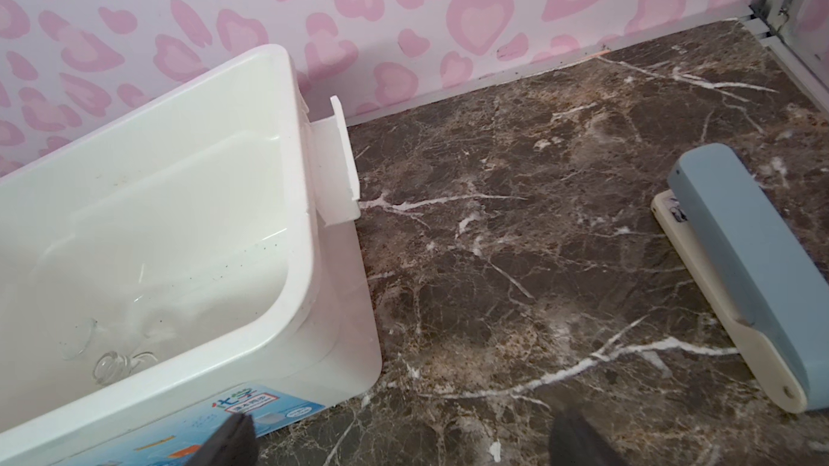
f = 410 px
Would rotating the camera to the left push the blue stapler further from the centre of view? Answer: yes
If the next step is grabbing the blue stapler, which way, left or right in the camera image, should the gripper head? Answer: right
For someone standing in front of the camera and facing it, is the white bin at (156, 242) to their left or right? Answer: right
